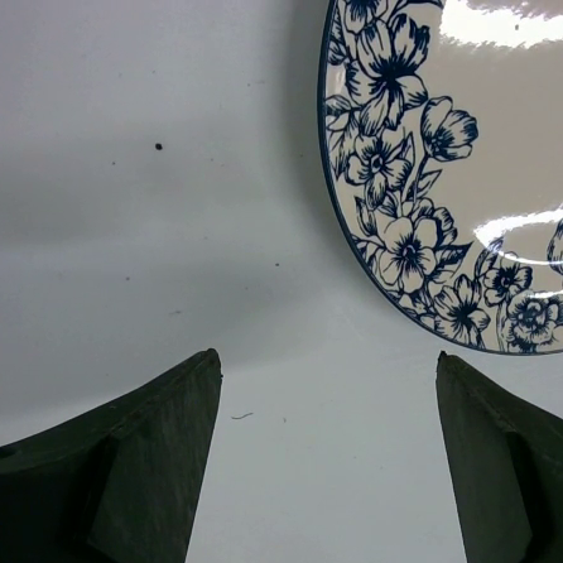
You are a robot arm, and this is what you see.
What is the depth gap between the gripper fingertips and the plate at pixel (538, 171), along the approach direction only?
About 88 mm.

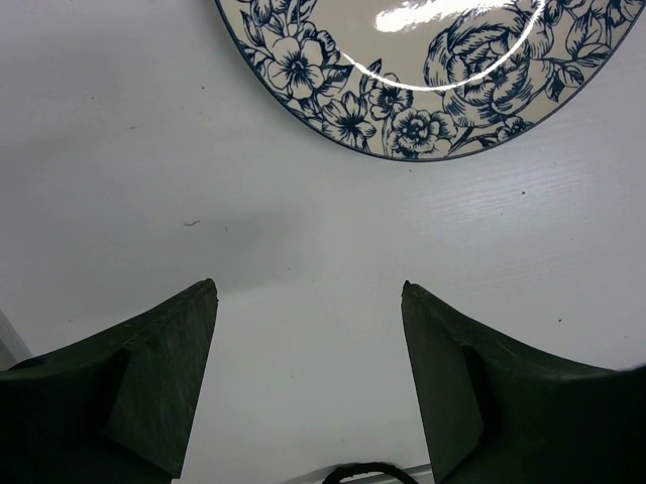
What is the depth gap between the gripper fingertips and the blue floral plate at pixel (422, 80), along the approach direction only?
About 120 mm.

